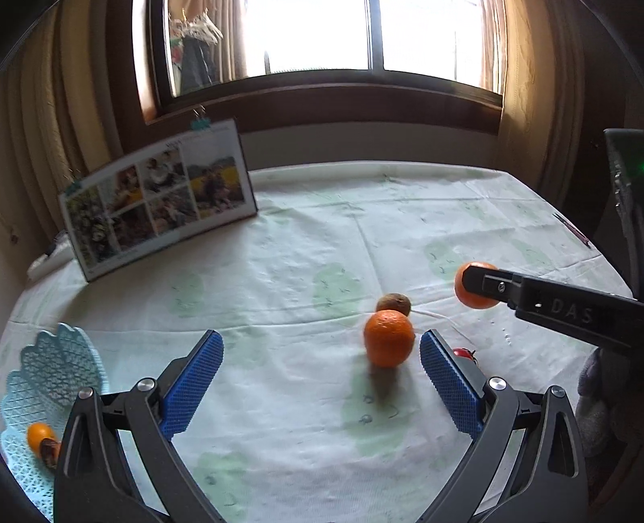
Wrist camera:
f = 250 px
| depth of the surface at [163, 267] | 10 in. |
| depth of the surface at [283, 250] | 11 in. |
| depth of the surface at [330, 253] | 10 in. |
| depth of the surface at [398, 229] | 12 in. |
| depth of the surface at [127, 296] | 9 in. |
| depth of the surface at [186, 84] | 43 in. |
